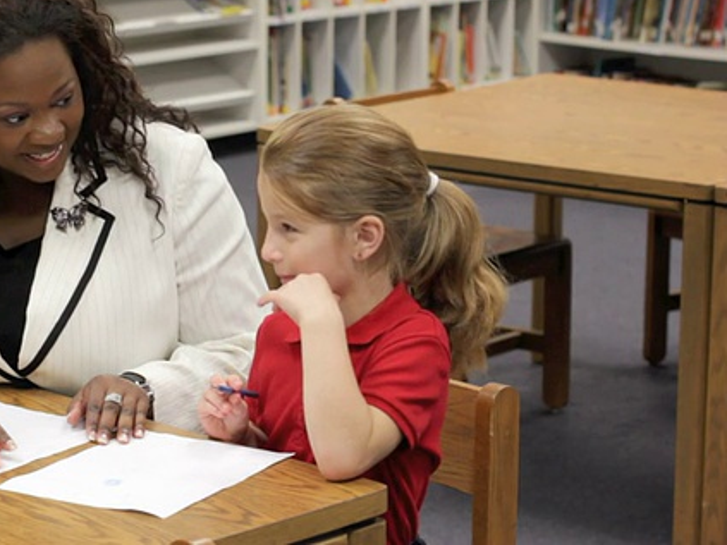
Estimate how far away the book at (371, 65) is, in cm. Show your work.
Opposite edges: (367, 40), (370, 95)
True size ≈ 23.9 cm
Size in pixels = √((370 - 367)² + (95 - 40)²) = 55 px
Focal length ≈ 1760 px
Depth = focal length × true size / size in pixels = 1760 × 23.9 / 55 = 764.8 cm
